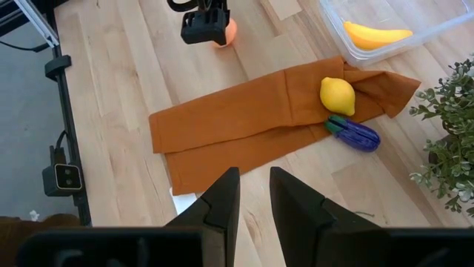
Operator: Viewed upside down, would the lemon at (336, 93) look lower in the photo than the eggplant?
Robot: yes
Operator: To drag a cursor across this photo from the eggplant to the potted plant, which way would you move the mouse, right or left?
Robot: right
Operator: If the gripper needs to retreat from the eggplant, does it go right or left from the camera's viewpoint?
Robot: left
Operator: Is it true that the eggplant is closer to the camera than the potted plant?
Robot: no
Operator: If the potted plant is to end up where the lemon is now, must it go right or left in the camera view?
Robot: left
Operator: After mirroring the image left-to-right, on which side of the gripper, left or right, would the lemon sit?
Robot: left
